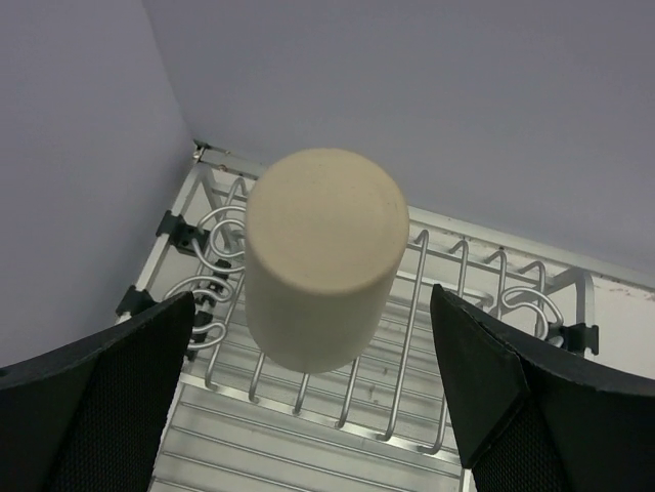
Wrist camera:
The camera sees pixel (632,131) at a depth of thirty-eight centimetres.
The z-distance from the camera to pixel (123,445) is eleven centimetres.
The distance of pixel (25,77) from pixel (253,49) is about twenty-one centimetres.
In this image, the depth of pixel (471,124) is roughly forty-three centimetres.
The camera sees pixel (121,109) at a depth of forty-one centimetres.
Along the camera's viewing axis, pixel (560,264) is fifty-six centimetres out.
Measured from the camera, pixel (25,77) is twenty-nine centimetres away.
